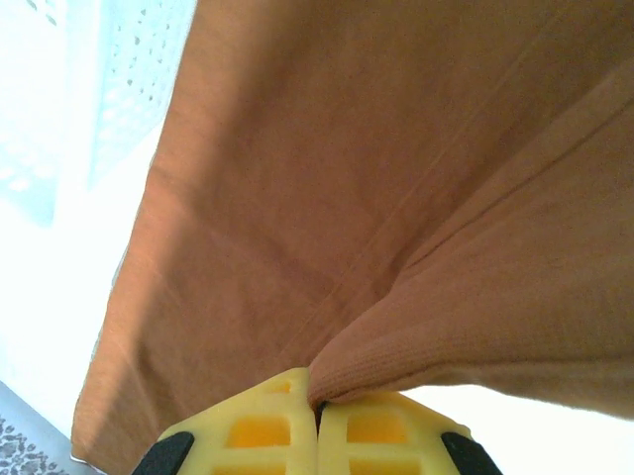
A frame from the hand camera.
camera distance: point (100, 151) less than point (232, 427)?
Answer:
Nope.
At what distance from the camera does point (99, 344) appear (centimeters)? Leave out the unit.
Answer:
49.8
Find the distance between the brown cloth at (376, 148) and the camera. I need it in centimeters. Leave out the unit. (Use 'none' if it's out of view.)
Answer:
20.8
